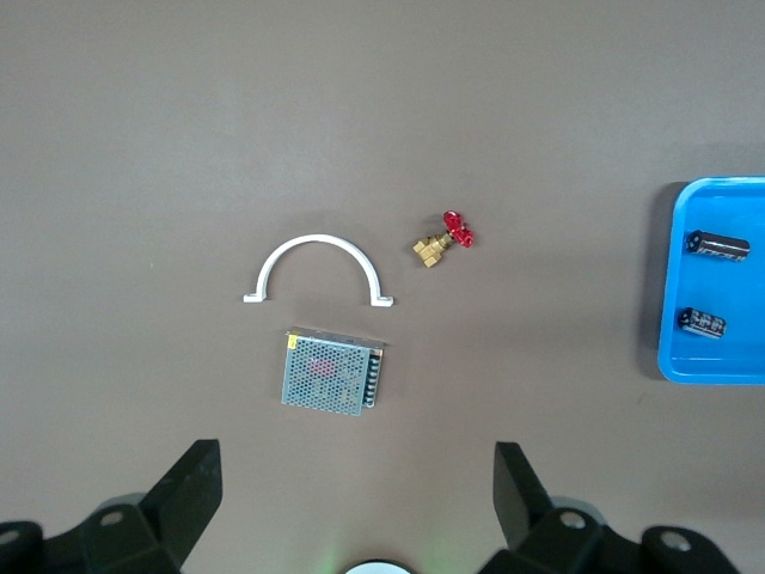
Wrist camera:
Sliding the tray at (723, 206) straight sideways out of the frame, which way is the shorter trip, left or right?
Right.
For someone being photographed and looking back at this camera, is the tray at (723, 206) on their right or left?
Left.
